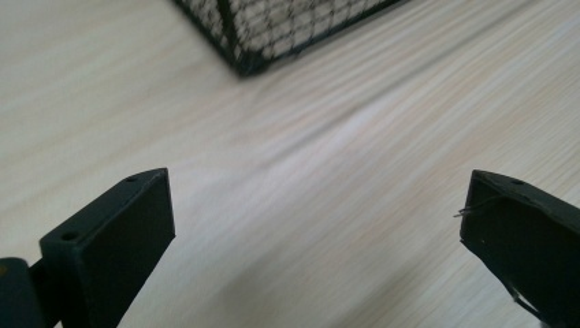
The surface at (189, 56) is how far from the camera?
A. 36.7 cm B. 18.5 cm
B
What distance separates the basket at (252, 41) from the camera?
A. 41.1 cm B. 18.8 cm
B
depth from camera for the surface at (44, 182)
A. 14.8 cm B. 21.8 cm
A
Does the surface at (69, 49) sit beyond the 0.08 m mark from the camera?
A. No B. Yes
B
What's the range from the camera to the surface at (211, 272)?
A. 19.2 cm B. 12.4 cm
B
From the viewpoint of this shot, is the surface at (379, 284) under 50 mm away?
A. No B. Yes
A
